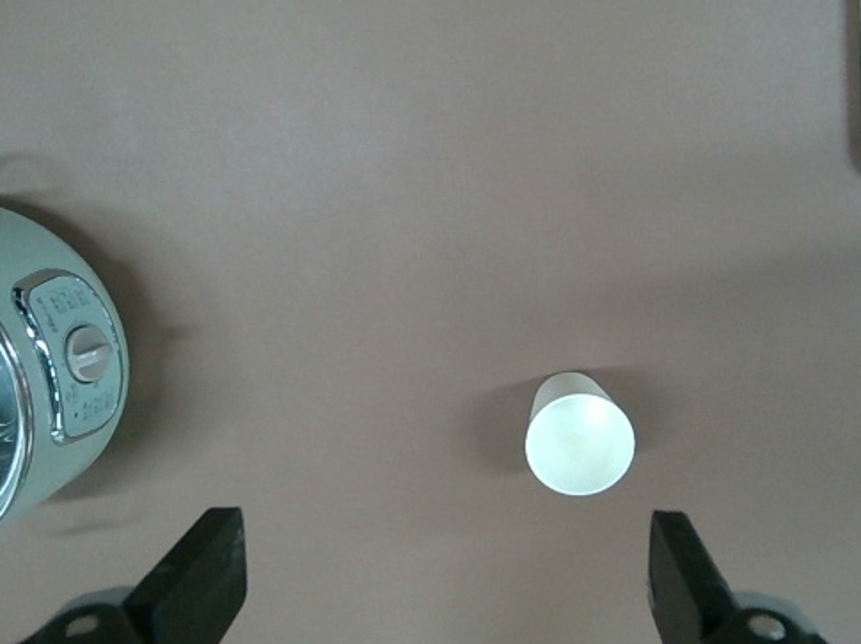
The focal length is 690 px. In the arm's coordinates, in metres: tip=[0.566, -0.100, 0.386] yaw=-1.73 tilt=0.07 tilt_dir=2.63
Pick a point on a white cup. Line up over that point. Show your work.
White cup: pixel (581, 439)
Where the gripper would land: (490, 288)
Gap right in the image ≈ 0.063 m
Gap up in the image ≈ -0.093 m
Image right, in the arm's axes = (cos(yaw), sin(yaw)) = (cos(-1.73), sin(-1.73)) = (-0.159, -0.987)
Image up, in the arm's axes = (-sin(yaw), cos(yaw)) = (0.987, -0.159)
Move = gap right × image right + gap up × image up = 0.063 × (-0.159, -0.987) + (-0.093) × (0.987, -0.159) = (-0.102, -0.047) m
New position = tip + move = (0.566, -0.100) + (-0.102, -0.047) = (0.464, -0.147) m
Length of the move = √((-0.102)² + (-0.047)²) = 0.112 m
Lined up already (within 0.02 m)? 0.112 ≥ 0.02, so no
